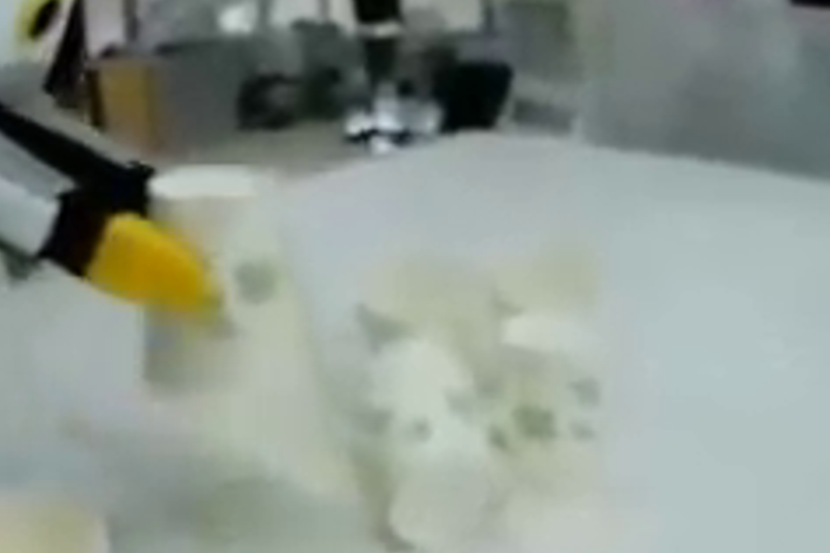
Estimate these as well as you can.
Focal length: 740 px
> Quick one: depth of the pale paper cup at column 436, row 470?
I'd say 31.7 centimeters.
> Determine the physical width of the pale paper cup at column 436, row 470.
It's about 5.6 centimeters across.
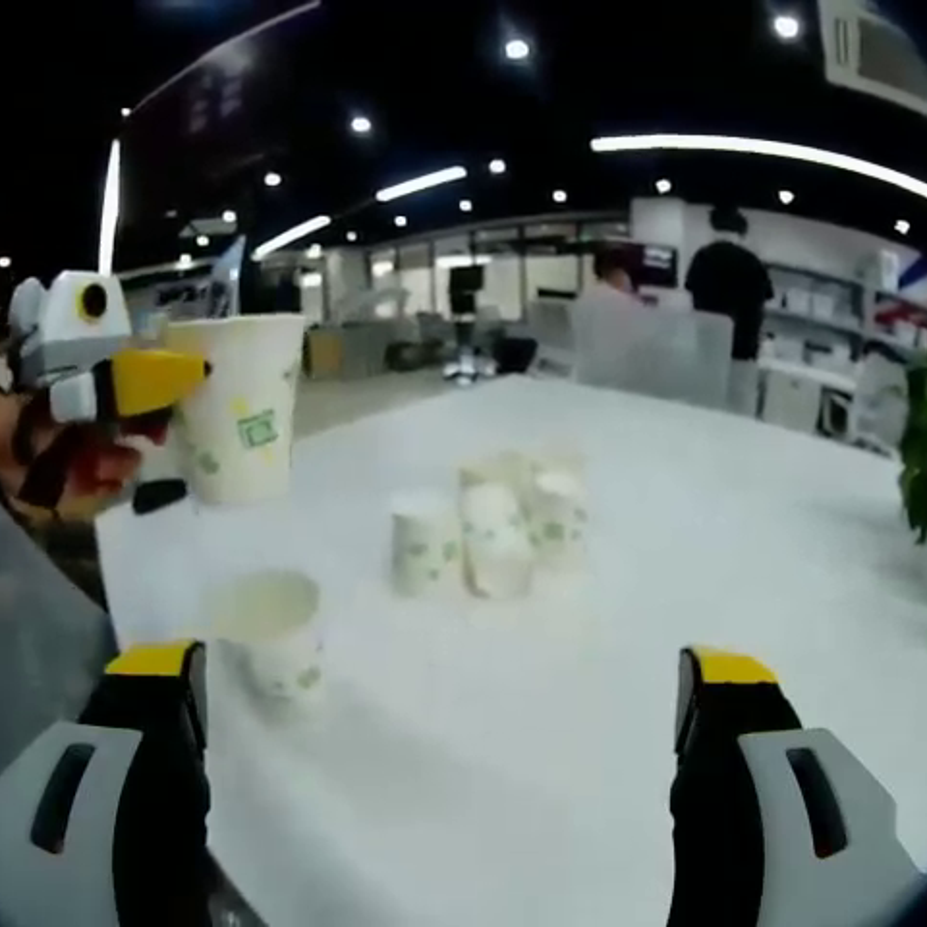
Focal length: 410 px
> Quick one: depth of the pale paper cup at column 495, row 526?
I'd say 33.8 centimeters.
